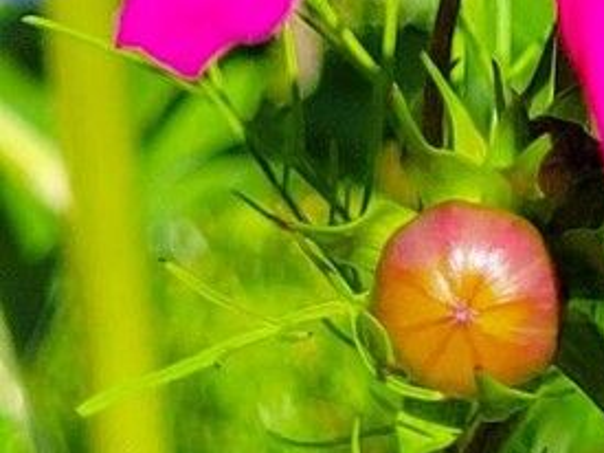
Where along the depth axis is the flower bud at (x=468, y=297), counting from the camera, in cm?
The flower bud at (x=468, y=297) sits about 18.9 cm away.
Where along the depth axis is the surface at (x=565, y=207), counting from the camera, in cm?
The surface at (x=565, y=207) sits about 20.1 cm away.
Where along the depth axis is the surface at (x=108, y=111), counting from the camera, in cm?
The surface at (x=108, y=111) sits about 24.8 cm away.
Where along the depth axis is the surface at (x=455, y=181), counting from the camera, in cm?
The surface at (x=455, y=181) sits about 20.2 cm away.
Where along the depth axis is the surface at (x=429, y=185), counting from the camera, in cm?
The surface at (x=429, y=185) sits about 20.3 cm away.
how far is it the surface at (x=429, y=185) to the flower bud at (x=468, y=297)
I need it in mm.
~15 mm
